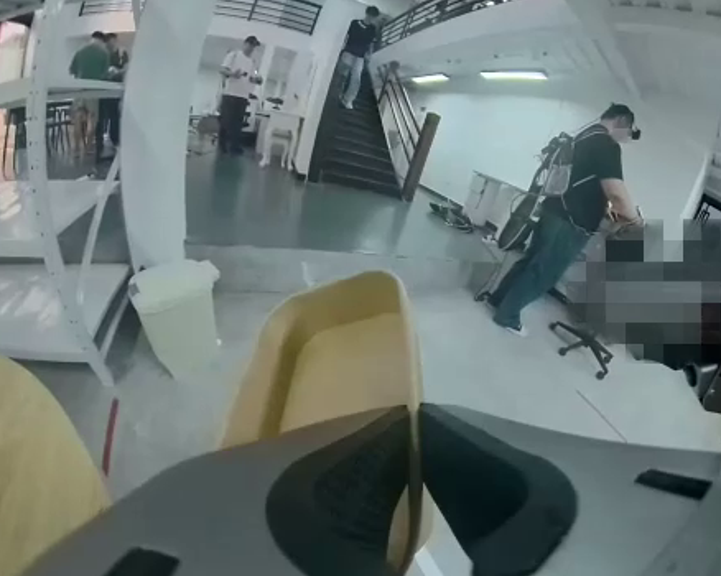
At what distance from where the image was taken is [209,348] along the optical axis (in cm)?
102.4

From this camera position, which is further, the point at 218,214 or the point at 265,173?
the point at 265,173

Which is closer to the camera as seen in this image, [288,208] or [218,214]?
[218,214]

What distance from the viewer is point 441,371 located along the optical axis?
1.277 metres

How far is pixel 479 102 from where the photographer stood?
11.307 feet

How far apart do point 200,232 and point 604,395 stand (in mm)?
2929

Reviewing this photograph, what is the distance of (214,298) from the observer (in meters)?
1.386

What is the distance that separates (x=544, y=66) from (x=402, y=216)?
3100mm

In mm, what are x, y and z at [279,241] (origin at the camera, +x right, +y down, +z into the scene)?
(-490, -274, 1477)

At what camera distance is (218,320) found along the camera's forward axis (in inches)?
49.68

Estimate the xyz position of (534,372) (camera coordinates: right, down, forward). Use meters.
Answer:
(1.140, 0.598, 1.359)

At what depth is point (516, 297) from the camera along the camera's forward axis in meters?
1.611

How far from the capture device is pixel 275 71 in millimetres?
4700

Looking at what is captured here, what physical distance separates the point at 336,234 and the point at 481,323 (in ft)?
4.203

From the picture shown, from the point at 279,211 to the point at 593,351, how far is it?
285.3 centimetres

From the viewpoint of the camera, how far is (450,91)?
402.5 cm

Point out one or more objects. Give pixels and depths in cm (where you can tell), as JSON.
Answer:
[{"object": "pillar", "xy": [165, 73]}, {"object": "container", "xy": [331, 362]}, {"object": "person", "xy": [565, 229], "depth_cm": 118.0}, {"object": "trash bin", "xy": [178, 313]}]

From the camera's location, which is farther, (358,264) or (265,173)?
(265,173)
